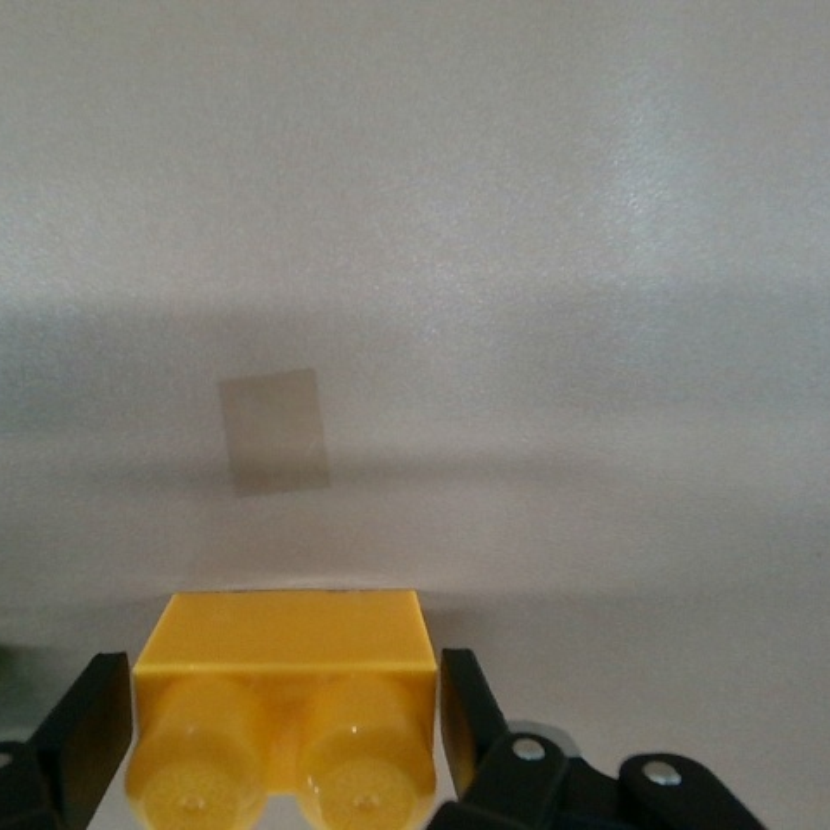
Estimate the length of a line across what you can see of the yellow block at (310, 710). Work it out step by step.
Actual size ≈ 6.0 cm
Opposite edges: (139, 710), (433, 710)
Size in pixels = 433 - 139 = 294 px
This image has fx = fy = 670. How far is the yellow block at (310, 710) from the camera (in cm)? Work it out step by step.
Distance from the camera = focal length * actual size / size in pixels = 670 * 6.0 / 294 = 13.7 cm
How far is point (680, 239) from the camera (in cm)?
15.7
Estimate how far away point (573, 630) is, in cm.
17.3
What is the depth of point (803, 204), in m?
0.156
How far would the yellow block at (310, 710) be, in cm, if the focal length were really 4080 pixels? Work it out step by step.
Distance from the camera = focal length * actual size / size in pixels = 4080 * 6.0 / 294 = 83.3 cm
